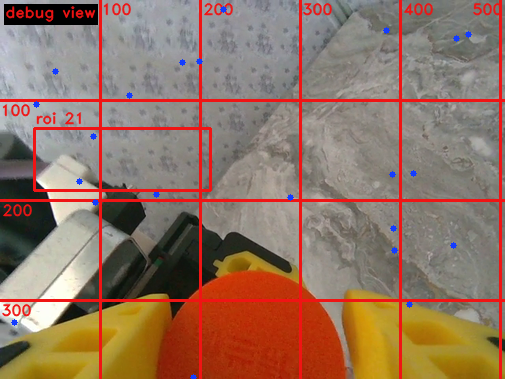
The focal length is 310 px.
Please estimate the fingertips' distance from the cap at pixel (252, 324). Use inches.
0.5 inches
